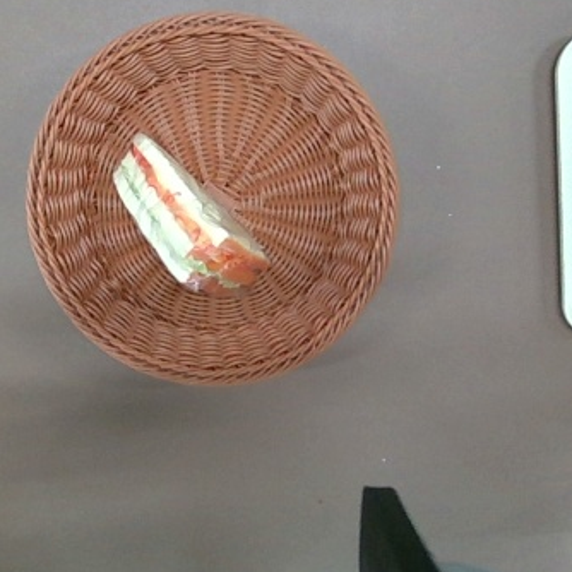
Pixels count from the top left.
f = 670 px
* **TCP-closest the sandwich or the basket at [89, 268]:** sandwich
